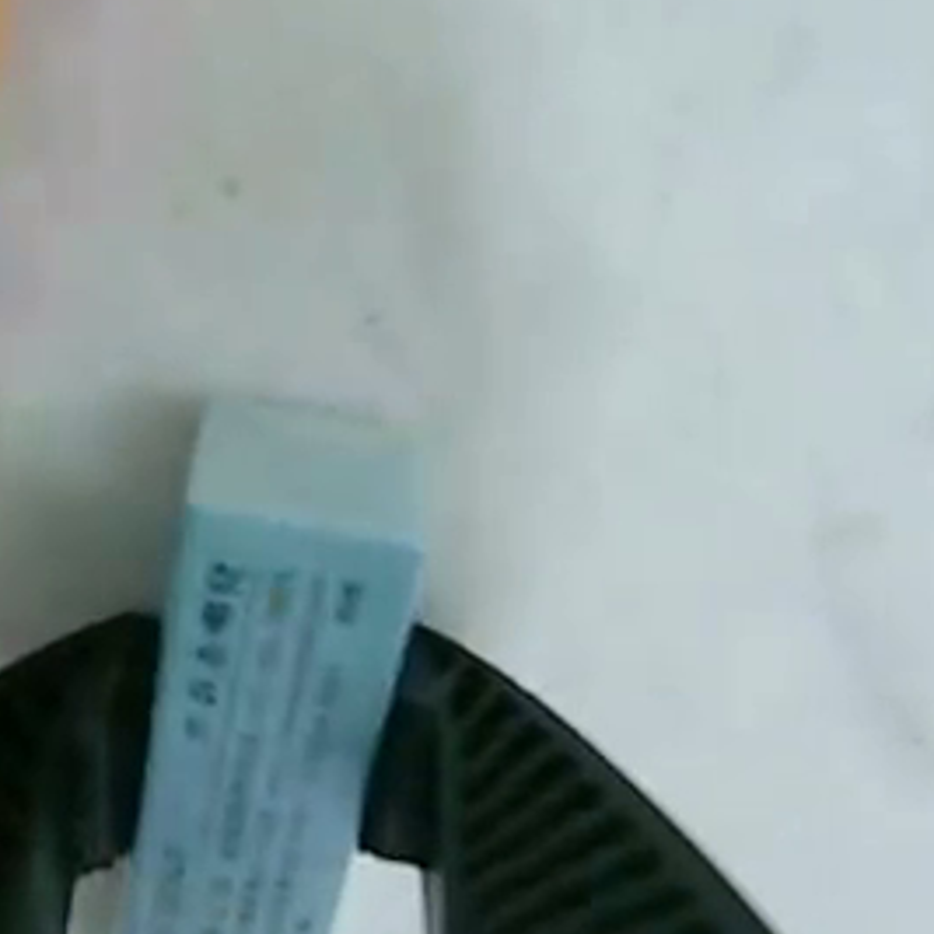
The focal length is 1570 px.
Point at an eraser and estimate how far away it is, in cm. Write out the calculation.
Pixel: (246, 778)
Endpoints: (149, 763), (366, 803)
Span in the image = √((366 − 149)² + (803 − 763)²) = 221 px
Actual span ≈ 1.8 cm
Depth = focal length × actual span / span in the image = 1570 × 1.8 / 221 = 12.8 cm
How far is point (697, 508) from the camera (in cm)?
13.7
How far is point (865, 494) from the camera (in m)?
0.136
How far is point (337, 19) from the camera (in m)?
0.121
